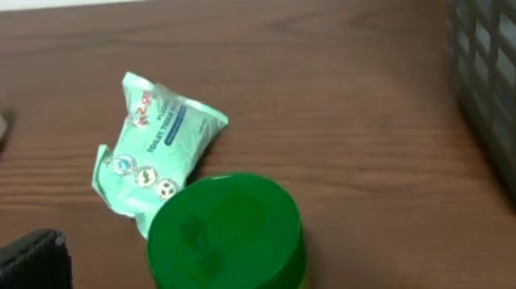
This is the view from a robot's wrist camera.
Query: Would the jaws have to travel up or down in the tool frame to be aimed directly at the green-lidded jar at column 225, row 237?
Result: Down
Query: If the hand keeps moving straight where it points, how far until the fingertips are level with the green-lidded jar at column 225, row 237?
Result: 84 millimeters
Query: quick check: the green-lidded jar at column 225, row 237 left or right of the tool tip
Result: Left
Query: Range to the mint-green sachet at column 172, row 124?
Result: 340 millimeters
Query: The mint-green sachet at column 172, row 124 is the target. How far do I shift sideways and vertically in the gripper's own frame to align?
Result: Left by 89 millimeters, down by 101 millimeters
